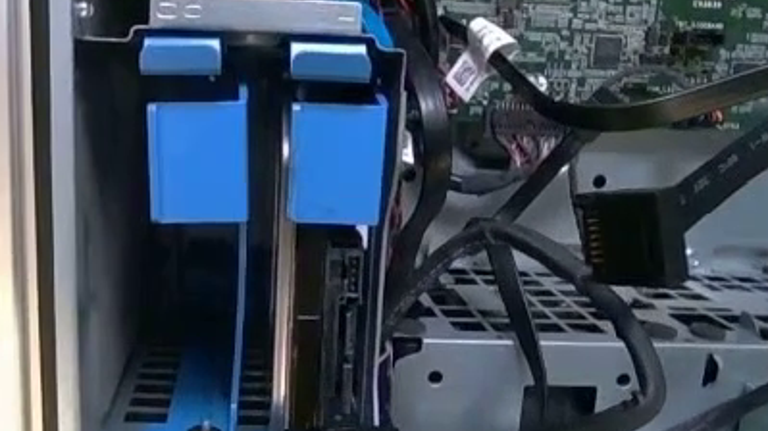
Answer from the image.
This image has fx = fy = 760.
sensor-to-black connector located at <634, 231> distance (cm) = 11
